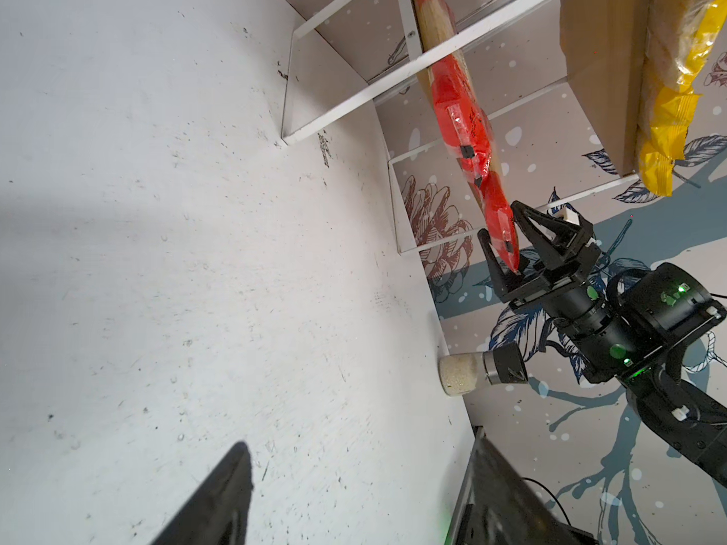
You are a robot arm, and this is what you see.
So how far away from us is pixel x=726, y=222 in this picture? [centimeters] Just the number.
54.0

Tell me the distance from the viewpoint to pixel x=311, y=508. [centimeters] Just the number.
26.2

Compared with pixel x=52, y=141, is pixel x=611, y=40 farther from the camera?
Yep.

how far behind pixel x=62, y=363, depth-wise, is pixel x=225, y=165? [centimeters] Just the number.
12.5

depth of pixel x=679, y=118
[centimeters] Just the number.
31.6

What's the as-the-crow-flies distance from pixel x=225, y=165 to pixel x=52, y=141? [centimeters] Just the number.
11.8

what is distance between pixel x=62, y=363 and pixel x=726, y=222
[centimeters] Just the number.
80.5

